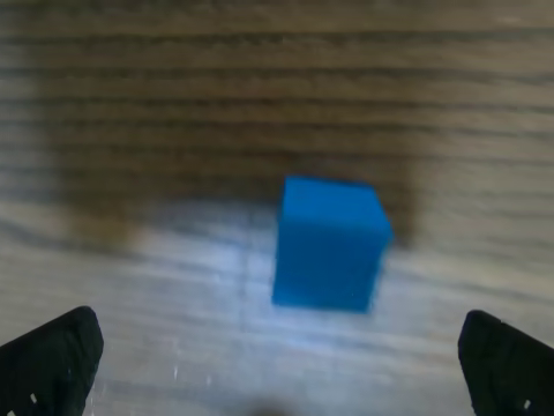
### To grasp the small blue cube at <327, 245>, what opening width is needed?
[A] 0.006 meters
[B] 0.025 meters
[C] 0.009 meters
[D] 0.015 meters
[B]

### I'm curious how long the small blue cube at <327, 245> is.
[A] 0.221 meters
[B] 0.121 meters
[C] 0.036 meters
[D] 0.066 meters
[C]

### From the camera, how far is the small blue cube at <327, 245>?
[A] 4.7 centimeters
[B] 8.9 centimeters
[B]

